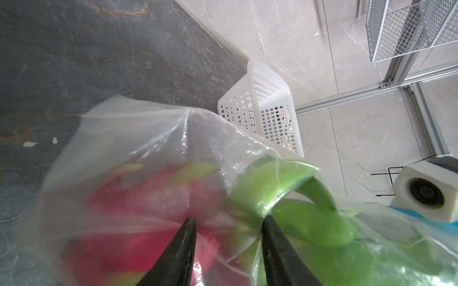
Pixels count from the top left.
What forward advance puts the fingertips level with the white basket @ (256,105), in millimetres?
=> In the gripper's forward direction, the gap from the tips to the white basket @ (256,105) measures 173 millimetres.
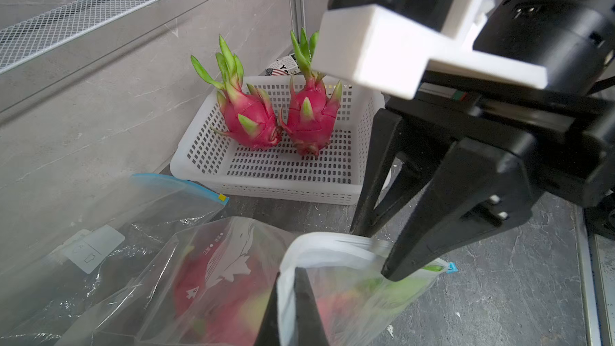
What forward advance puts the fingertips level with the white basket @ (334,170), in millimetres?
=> In the gripper's forward direction, the gap from the tips to the white basket @ (334,170) measures 330 millimetres.
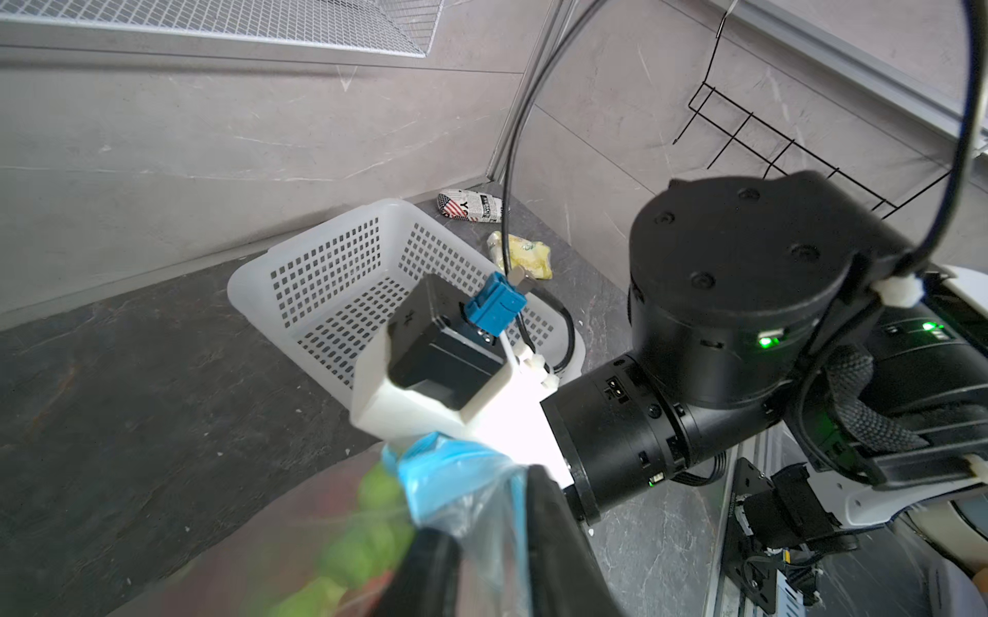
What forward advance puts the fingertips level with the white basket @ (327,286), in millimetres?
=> In the gripper's forward direction, the gap from the tips to the white basket @ (327,286) measures 339 millimetres.
